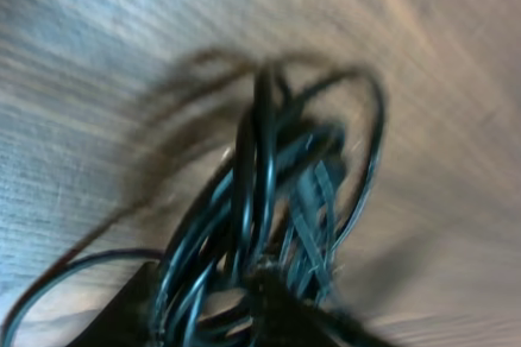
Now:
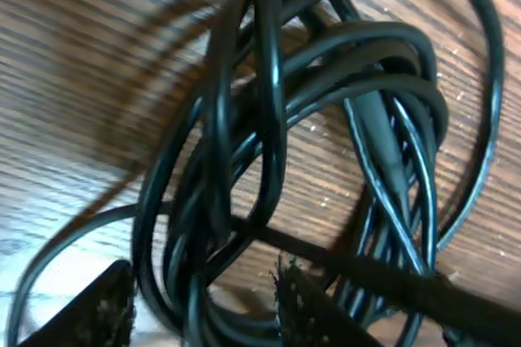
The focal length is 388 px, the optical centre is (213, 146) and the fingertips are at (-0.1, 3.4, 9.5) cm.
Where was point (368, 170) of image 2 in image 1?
[293, 207]
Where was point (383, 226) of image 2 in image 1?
[299, 243]
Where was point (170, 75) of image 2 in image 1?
[155, 139]
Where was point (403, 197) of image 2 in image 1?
[313, 223]
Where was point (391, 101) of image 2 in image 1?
[317, 168]
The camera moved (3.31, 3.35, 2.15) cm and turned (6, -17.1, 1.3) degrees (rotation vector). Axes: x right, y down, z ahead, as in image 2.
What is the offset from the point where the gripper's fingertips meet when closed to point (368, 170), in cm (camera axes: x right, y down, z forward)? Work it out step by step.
Match in image 1: (293, 207)
Lens distortion: small
With the camera's turn undone = (293, 207) rotated by (-6, 17.1, -1.3) degrees = (432, 256)
Parallax in y = 256 - 170 = 86 px
Pixels from centre = 256 - 146 = 110 px
Depth = (focal length × move down - pixels from centre × move ahead) / parallax = (388 × 3.35 - 110 × 2.15) / 86 = (1299.8 - 236.5) / 86 = 1063.3 / 86 = 12.4 cm
Right of the camera = (x - centre x) × depth / focal length = (368 - 213) × 12.4 / 388 = 5.0 cm
Down from the camera = (y - centre y) × depth / focal length = (170 - 146) × 12.4 / 388 = 0.8 cm
Offset = (right, down, depth) - fingertips = (5.0, 0.8, 12.4) - (-0.1, 3.4, 9.5) = (5.1, -2.6, 2.9) cm
Between the fingers? no
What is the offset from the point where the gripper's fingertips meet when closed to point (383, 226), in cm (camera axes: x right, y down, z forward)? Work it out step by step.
Match in image 1: (299, 243)
Lens distortion: small
With the camera's turn undone = (299, 243) rotated by (-6, 17.1, -1.3) degrees = (443, 299)
Parallax in y = 299 - 226 = 73 px
Pixels from centre = 299 - 146 = 153 px
Depth = (focal length × move down - pixels from centre × move ahead) / parallax = (388 × 3.35 - 153 × 2.15) / 73 = (1299.8 - 328.95) / 73 = 970.85 / 73 = 13.3 cm
Right of the camera = (x - centre x) × depth / focal length = (383 - 213) × 13.3 / 388 = 5.8 cm
Down from the camera = (y - centre y) × depth / focal length = (226 - 146) × 13.3 / 388 = 2.7 cm
Offset = (right, down, depth) - fingertips = (5.8, 2.7, 13.3) - (-0.1, 3.4, 9.5) = (5.9, -0.7, 3.8) cm
Between the fingers? no
